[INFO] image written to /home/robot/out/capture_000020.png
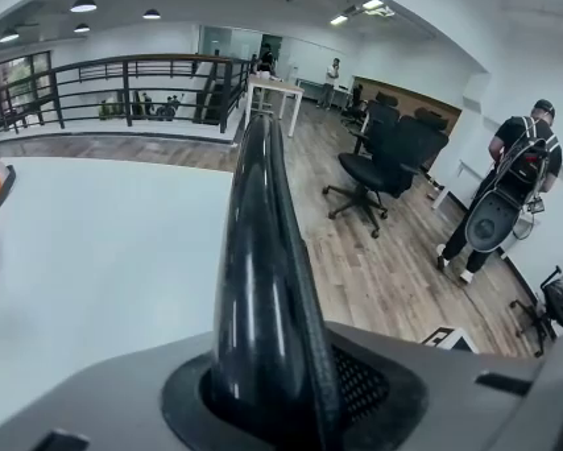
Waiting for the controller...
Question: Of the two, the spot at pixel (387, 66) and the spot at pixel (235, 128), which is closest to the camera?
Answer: The spot at pixel (235, 128).

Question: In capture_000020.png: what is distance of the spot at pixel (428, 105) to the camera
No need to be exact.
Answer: 309 cm.

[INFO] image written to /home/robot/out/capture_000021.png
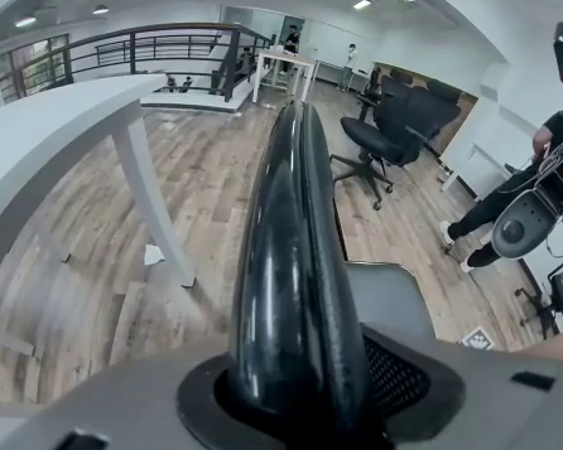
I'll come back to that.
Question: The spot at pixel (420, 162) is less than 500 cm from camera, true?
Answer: Yes.

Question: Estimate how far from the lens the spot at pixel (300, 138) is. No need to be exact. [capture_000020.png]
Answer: 312 cm.

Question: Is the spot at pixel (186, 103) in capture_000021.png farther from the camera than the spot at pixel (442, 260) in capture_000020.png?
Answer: Yes.

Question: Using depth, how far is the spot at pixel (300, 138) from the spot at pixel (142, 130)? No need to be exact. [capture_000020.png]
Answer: 235 cm.

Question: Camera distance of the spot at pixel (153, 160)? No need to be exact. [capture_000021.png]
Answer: 135 cm.

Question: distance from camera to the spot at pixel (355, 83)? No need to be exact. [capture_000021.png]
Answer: 518 cm.

